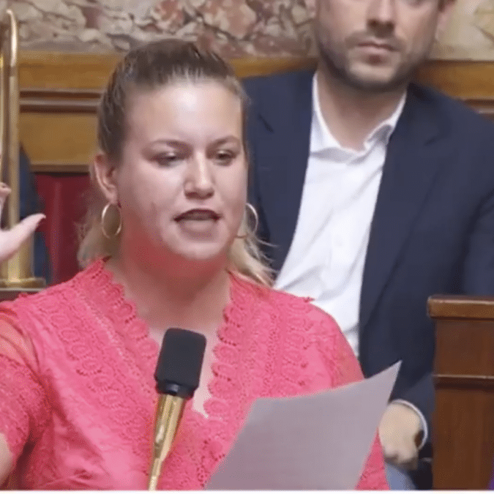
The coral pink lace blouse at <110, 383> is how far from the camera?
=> 211 cm
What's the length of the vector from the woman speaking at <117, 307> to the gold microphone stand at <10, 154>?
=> 79 cm
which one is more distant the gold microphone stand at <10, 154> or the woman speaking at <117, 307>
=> The gold microphone stand
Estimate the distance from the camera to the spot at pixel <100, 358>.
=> 212 cm
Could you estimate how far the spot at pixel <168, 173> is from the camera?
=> 209 cm
